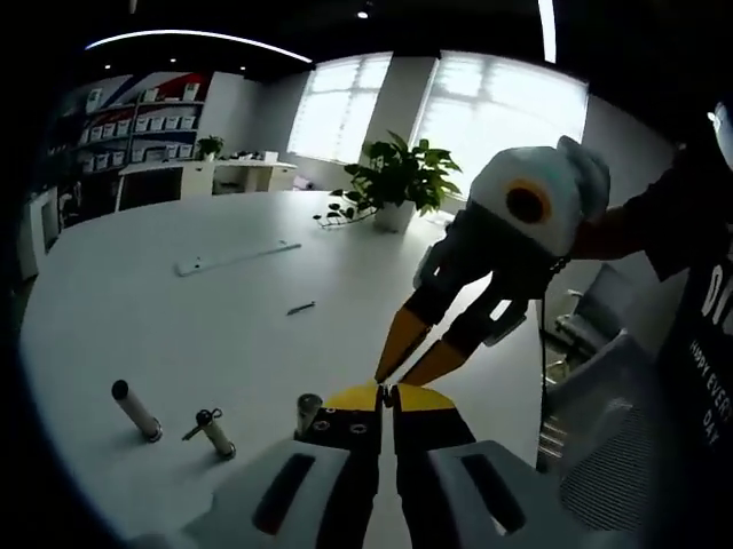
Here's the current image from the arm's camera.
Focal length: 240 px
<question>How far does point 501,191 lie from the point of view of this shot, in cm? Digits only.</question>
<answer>11.9</answer>
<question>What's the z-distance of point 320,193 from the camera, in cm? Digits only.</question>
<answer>121.6</answer>
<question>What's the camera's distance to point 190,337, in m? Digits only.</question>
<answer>0.222</answer>
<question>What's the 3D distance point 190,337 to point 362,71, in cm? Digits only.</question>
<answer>384.5</answer>
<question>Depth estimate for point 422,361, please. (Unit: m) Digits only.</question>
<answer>0.135</answer>
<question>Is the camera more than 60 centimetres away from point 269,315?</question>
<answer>No.</answer>
